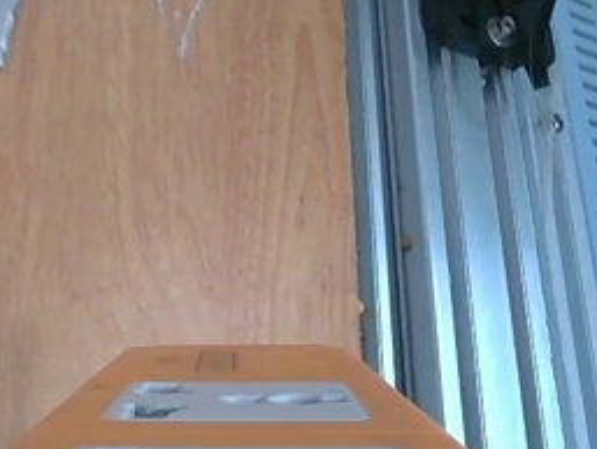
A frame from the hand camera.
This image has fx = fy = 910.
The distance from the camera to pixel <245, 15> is 376 mm.
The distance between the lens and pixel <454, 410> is 343 mm.
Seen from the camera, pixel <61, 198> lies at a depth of 299 mm.
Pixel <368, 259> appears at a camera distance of 356 mm.
